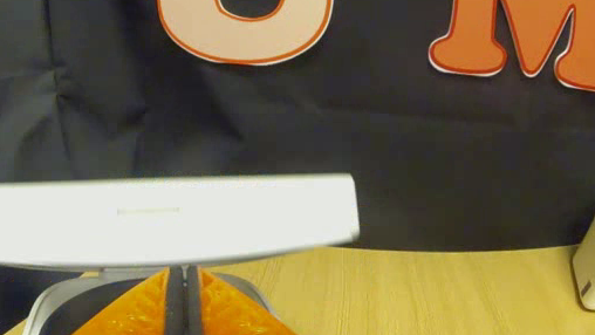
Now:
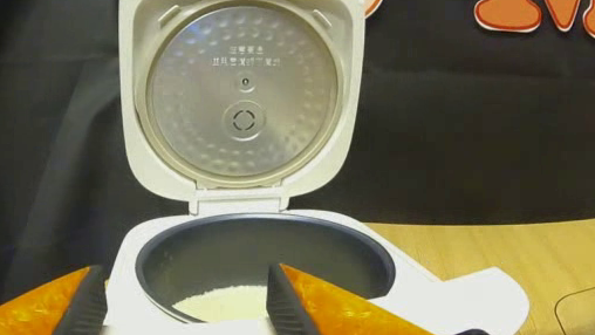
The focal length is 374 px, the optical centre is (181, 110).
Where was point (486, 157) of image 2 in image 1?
[425, 199]
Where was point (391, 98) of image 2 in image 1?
[326, 137]
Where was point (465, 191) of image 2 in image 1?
[400, 228]
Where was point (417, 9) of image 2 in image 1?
[363, 45]
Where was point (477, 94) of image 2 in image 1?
[421, 138]
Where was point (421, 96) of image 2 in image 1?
[358, 136]
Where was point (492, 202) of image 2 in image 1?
[429, 239]
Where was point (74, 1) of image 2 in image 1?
out of view
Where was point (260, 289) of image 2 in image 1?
out of view
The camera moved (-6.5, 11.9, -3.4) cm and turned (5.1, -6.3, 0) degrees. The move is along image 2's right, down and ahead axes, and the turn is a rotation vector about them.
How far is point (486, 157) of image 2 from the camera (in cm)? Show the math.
Match in image 1: (425, 199)
Lens distortion: too large to triangulate
Depth by eye ≈ 47.9 cm
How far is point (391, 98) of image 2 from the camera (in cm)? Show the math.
Match in image 1: (326, 137)
Lens distortion: too large to triangulate
Depth by eye ≈ 56.3 cm
